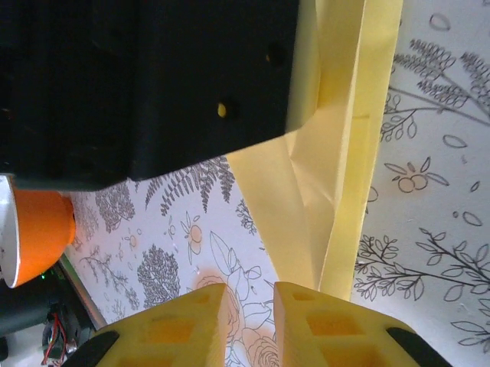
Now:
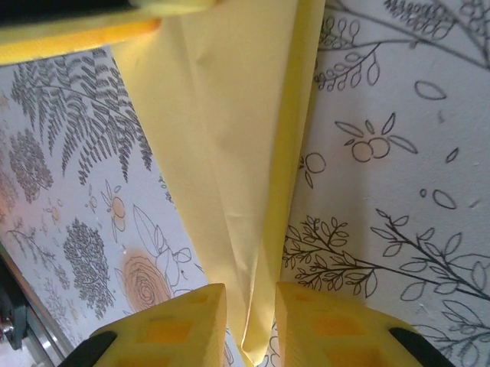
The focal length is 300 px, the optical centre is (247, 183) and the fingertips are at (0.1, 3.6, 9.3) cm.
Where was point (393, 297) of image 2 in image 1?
[437, 299]
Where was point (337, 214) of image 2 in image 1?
[388, 233]
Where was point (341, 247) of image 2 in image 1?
[392, 259]
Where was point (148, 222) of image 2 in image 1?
[223, 246]
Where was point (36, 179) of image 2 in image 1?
[118, 211]
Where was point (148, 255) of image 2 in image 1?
[220, 274]
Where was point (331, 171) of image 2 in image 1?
[382, 200]
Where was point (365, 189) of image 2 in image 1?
[410, 213]
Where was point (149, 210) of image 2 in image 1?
[225, 235]
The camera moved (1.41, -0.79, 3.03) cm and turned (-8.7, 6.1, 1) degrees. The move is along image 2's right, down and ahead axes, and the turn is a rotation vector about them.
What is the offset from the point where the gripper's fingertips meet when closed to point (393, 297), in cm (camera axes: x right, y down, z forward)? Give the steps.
Same point in image 1: (437, 299)
Lens distortion: small
Corrected for the turn = (437, 299) rotated by (8.7, -6.1, -1) degrees = (389, 242)
Parallax in y = 242 - 297 = -55 px
Pixels from centre = 242 - 183 = 59 px
Depth = (focal length · move down - pixels from centre · move ahead) / parallax = (300 · (-0.79) - 59 · 3.03) / (-55) = (-237 - 178.77) / (-55) = -415.77 / (-55) = 7.6 cm
Right of the camera = (x - centre x) · depth / focal length = (393 - 247) · 7.6 / 300 = 3.7 cm
Down from the camera = (y - centre y) · depth / focal length = (297 - 183) · 7.6 / 300 = 2.9 cm
From the fingertips = (right, down, depth) - fingertips = (3.7, 2.9, 7.6) - (0.1, 3.6, 9.3) = (3.6, -0.7, -1.7) cm
Between the fingers? maybe
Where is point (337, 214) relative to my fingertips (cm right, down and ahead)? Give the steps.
Same point in image 1: (388, 233)
Lens distortion: small
Corrected for the turn = (388, 233) rotated by (8.7, -6.1, -1) degrees = (350, 184)
Parallax in y = 184 - 214 = -30 px
Pixels from centre = 184 - 183 = 1 px
Depth = (focal length · move down - pixels from centre · move ahead) / parallax = (300 · (-0.79) - 1 · 3.03) / (-30) = (-237 - 3.03) / (-30) = -240.03 / (-30) = 8.0 cm
Right of the camera = (x - centre x) · depth / focal length = (337 - 247) · 8.0 / 300 = 2.4 cm
Down from the camera = (y - centre y) · depth / focal length = (214 - 183) · 8.0 / 300 = 0.8 cm
From the fingertips = (right, down, depth) - fingertips = (2.4, 0.8, 8.0) - (0.1, 3.6, 9.3) = (2.3, -2.8, -1.3) cm
Between the fingers? no
